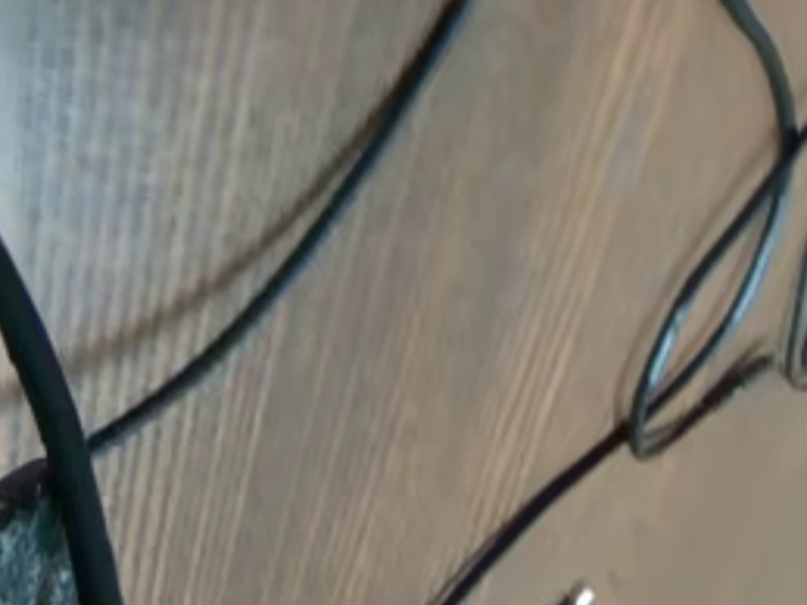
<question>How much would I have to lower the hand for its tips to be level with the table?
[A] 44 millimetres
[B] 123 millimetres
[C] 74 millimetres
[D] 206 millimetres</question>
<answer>[C]</answer>
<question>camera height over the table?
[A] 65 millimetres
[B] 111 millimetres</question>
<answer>[B]</answer>
